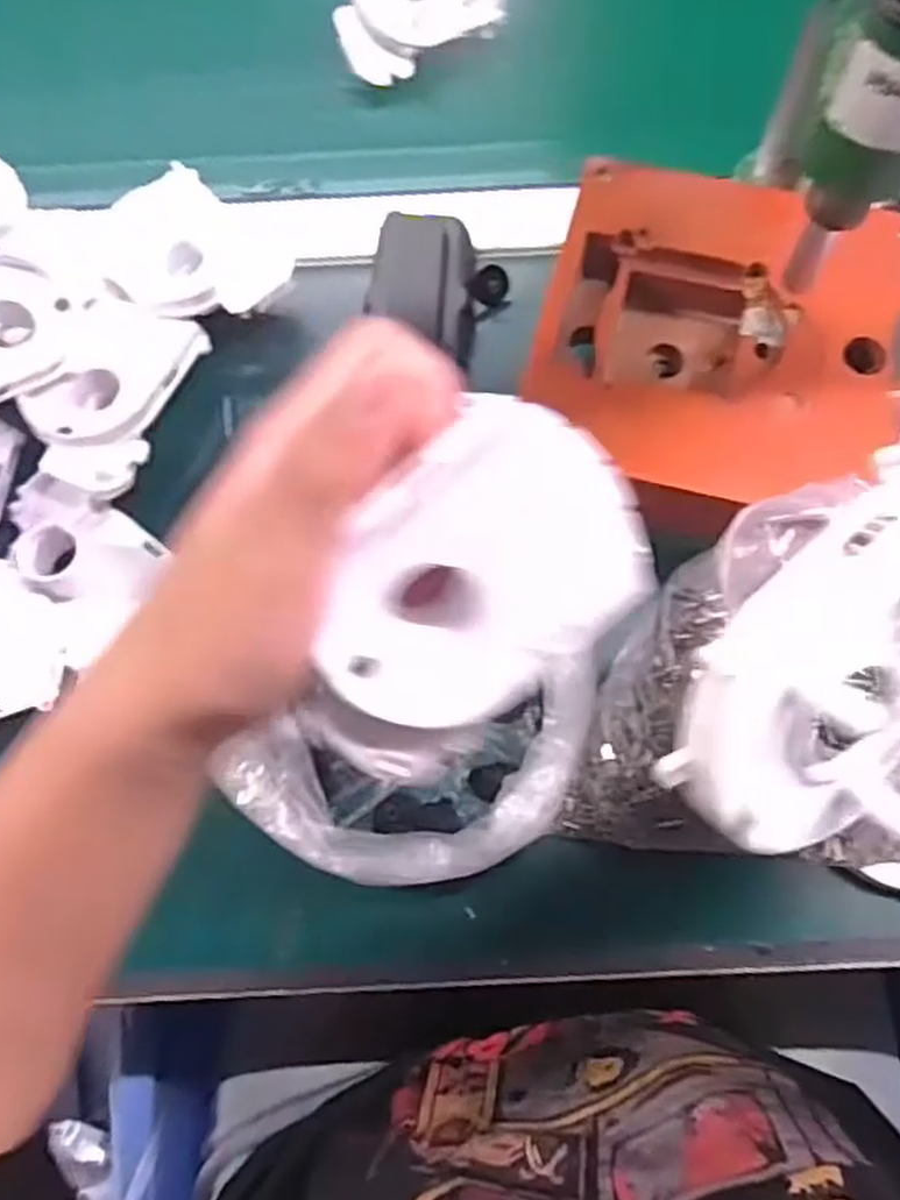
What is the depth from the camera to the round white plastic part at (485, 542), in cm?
23.6
